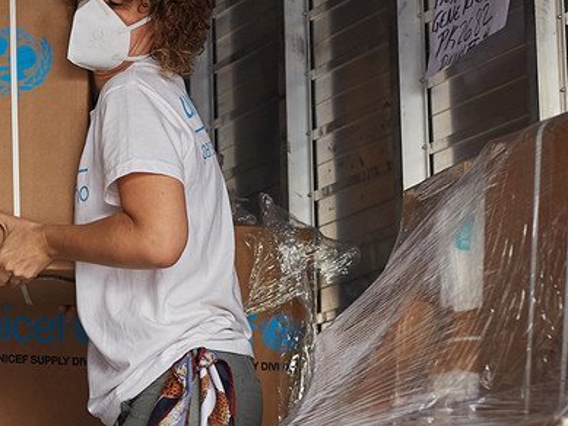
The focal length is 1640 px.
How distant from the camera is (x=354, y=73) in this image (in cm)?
430

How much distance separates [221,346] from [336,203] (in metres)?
1.52

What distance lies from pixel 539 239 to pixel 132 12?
1103 millimetres

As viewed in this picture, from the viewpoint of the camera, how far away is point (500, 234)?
2.29m

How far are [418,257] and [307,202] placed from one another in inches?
76.0

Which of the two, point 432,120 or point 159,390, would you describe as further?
point 432,120

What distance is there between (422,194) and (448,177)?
0.26 feet

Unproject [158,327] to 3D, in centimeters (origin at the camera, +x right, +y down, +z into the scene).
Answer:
(-21, 20, 280)

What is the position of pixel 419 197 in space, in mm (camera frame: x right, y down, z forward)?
(208, -23, 2579)

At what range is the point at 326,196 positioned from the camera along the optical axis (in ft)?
14.3

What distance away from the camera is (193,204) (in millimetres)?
2929

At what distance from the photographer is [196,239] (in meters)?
2.91

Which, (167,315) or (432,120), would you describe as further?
(432,120)

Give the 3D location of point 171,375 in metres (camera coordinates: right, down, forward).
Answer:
(-0.19, 0.27, 2.76)

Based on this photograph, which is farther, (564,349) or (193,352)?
(193,352)

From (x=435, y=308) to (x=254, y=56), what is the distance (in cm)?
252

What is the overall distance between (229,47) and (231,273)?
6.76ft

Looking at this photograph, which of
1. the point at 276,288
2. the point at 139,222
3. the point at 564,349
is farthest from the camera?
the point at 276,288

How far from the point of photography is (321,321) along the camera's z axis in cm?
424

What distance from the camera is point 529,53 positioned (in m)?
3.54

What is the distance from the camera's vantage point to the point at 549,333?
2134 mm

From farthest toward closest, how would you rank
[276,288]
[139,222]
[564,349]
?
1. [276,288]
2. [139,222]
3. [564,349]

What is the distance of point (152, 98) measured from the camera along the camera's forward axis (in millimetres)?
2871
